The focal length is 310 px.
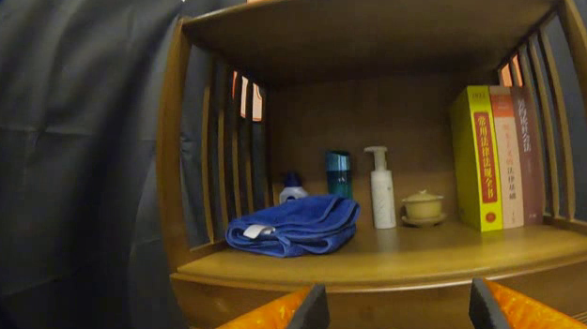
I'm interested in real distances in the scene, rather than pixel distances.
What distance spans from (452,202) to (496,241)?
29.9 centimetres

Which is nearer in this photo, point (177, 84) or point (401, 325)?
point (401, 325)

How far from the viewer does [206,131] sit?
53.8 cm

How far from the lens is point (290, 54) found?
595 millimetres

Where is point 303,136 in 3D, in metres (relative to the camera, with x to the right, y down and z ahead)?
(0.024, -0.081, 0.782)

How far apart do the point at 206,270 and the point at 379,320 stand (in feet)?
0.770

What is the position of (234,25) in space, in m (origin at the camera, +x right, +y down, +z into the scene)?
(-0.117, -0.255, 0.459)

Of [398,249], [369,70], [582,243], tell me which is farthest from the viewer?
[369,70]

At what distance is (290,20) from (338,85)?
343 mm

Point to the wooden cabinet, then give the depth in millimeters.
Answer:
(393, 304), 281 millimeters

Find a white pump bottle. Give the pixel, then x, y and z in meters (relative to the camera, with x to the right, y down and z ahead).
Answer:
(381, 187), at (0.196, 0.061, 0.667)

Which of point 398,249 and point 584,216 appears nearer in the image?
point 398,249

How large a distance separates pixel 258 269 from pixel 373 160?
44.8 cm

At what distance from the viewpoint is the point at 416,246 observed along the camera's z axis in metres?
0.434

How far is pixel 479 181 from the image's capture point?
470 mm

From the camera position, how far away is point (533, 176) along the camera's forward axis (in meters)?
0.432

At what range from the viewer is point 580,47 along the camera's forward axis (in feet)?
0.821

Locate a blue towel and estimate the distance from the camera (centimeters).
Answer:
[293,227], 49.0 centimeters

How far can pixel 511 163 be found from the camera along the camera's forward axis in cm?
44.9

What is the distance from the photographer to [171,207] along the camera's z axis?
41.9cm

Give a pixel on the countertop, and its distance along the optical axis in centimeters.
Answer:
(403,253), 40.8 centimeters
